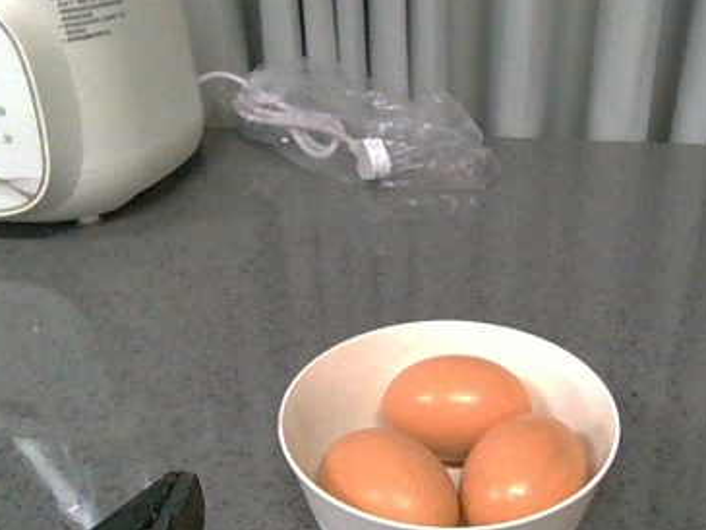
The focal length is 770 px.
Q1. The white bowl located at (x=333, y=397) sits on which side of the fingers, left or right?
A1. Left.

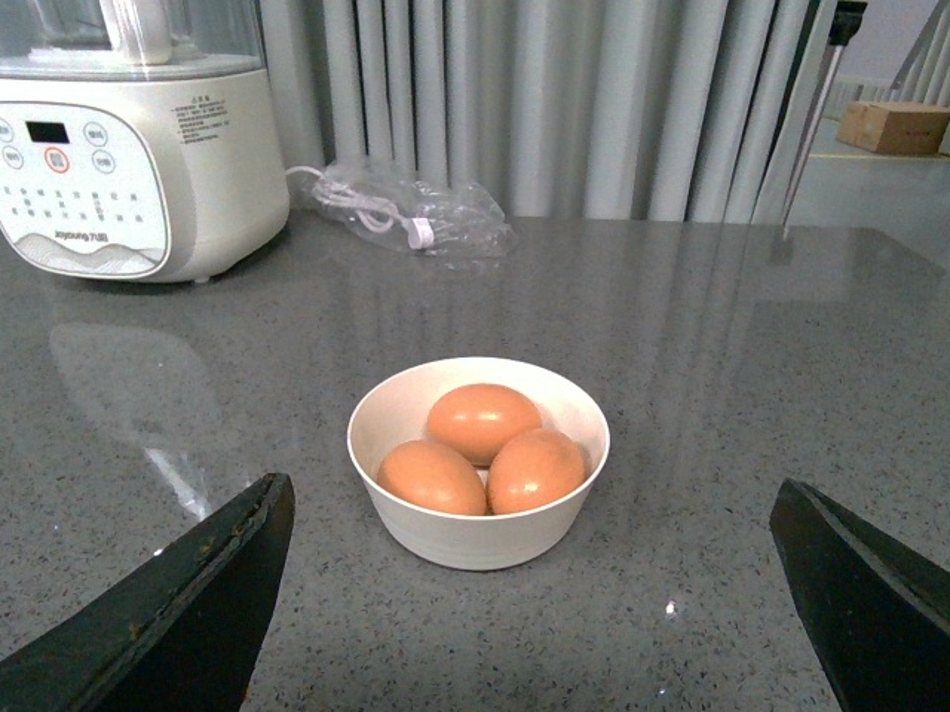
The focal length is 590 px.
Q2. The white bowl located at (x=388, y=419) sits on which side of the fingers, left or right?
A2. Left.

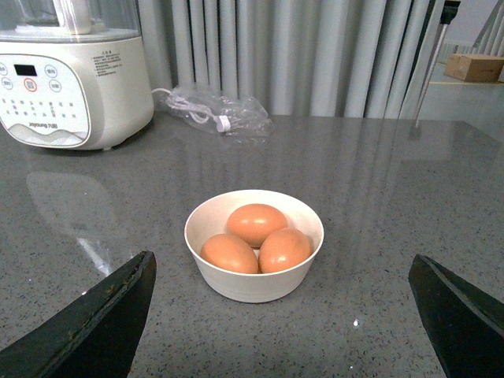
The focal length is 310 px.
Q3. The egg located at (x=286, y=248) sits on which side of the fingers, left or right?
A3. Right.

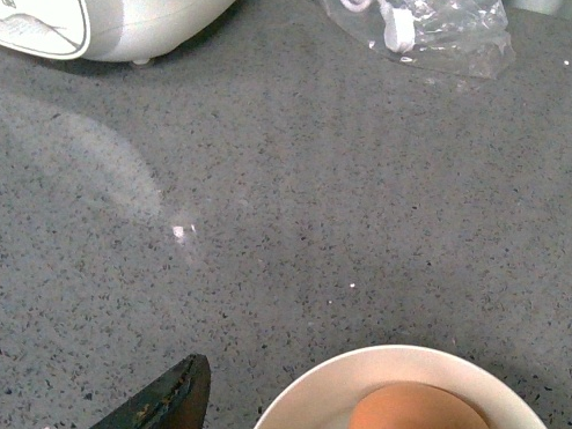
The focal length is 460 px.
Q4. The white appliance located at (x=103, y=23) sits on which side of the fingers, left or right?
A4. Left.

